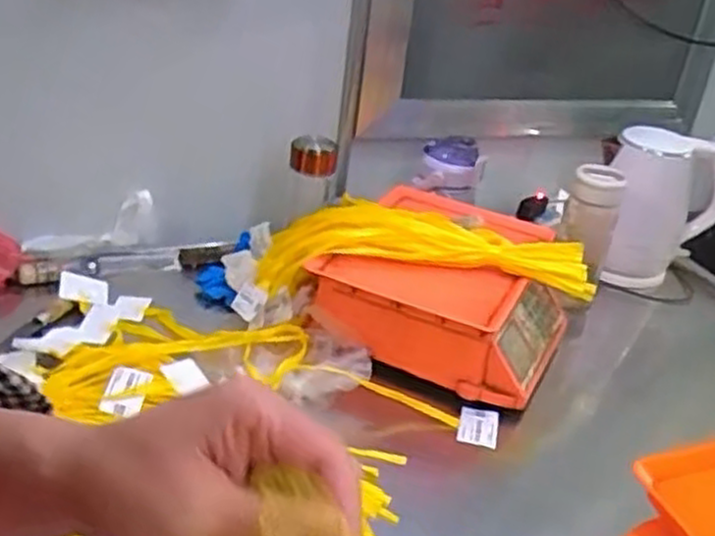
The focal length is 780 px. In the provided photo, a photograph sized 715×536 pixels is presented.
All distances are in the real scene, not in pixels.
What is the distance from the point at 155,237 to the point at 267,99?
0.26 m

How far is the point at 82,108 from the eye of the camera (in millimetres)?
1052

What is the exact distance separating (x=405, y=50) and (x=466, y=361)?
3.530 feet

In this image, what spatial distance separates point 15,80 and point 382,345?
23.70 inches

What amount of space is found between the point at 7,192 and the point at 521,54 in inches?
37.10

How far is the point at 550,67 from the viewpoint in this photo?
145.3 centimetres

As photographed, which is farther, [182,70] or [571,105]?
[571,105]

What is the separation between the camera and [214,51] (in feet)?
3.49

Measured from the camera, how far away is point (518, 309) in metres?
0.97

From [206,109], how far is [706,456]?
76.9 centimetres

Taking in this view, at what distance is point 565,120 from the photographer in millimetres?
1292

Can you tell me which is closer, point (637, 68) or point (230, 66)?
point (230, 66)

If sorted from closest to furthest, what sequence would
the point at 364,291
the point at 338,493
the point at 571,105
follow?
the point at 338,493 → the point at 364,291 → the point at 571,105

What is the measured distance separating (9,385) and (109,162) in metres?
0.75

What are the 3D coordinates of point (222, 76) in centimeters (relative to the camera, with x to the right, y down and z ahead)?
(-18.9, -26.9, 108.4)

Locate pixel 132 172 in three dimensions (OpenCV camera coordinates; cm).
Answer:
(-32.0, -13.6, 109.6)

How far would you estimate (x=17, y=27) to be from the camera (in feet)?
3.29

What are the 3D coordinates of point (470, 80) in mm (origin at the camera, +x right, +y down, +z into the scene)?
(234, -389, 1607)

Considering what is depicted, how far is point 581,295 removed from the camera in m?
0.94

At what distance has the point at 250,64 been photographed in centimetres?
110.3

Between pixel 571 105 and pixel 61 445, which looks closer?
pixel 61 445

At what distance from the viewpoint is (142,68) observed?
41.08 inches

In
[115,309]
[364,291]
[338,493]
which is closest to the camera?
[338,493]
